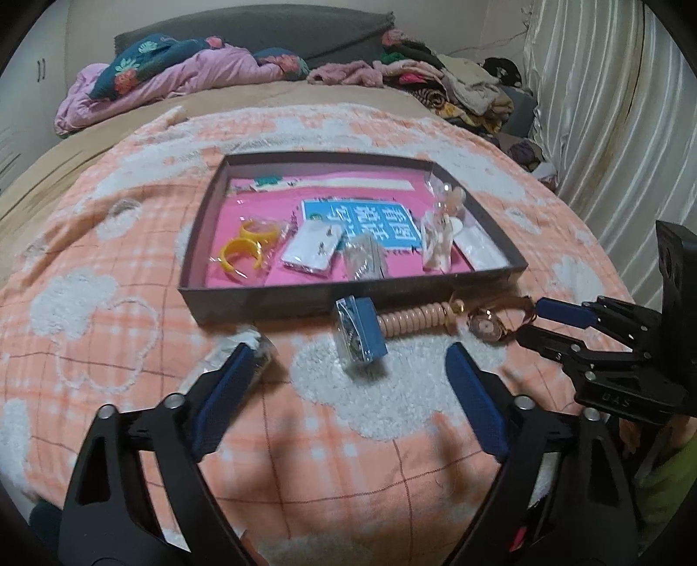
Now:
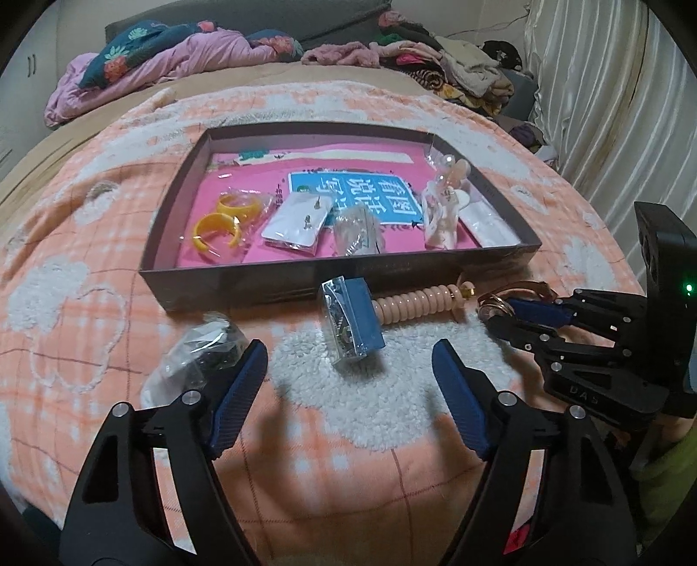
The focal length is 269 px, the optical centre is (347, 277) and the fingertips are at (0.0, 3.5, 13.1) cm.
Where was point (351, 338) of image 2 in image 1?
[360, 347]
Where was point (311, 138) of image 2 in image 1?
[321, 166]
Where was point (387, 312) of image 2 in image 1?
[389, 326]
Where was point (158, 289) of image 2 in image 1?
[193, 304]
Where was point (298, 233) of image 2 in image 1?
[314, 258]
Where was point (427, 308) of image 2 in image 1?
[423, 323]
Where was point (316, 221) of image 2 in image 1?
[329, 247]
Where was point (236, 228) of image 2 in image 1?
[259, 252]
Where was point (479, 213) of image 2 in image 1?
[472, 237]
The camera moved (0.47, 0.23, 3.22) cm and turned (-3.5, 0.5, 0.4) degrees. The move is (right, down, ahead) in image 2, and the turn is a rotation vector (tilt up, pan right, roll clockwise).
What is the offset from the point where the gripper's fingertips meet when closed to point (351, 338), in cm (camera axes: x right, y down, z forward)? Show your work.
Match in image 1: (360, 347)
Lens distortion: small
Without the rotation = (360, 347) rotated by (3.5, -0.5, -0.4) degrees = (358, 330)
Disparity in y = 330 − 338 = -8 px, too small to triangulate
Depth by eye ≈ 13.3 cm
Right of the camera = (x − centre x) × depth ÷ focal length = (351 − 347) × 13.3 ÷ 269 = 0.2 cm
Down from the camera = (y − centre y) × depth ÷ focal length = (338 − 277) × 13.3 ÷ 269 = 3.0 cm
Offset = (right, down, depth) − fingertips = (0.2, 3.0, 13.3) − (0.0, 3.5, 13.1) = (0.2, -0.5, 0.2) cm
Between the fingers? yes
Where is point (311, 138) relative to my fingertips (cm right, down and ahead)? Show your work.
Match in image 1: (321, 166)
Lens distortion: too large to triangulate
Depth by eye ≈ 29.7 cm
Right of the camera ≈ -4.5 cm
Down from the camera ≈ -17.1 cm
Offset = (right, down, depth) − fingertips = (-4.5, -17.1, 29.7) − (0.0, 3.5, 13.1) = (-4.5, -20.6, 16.6) cm
Between the fingers? no
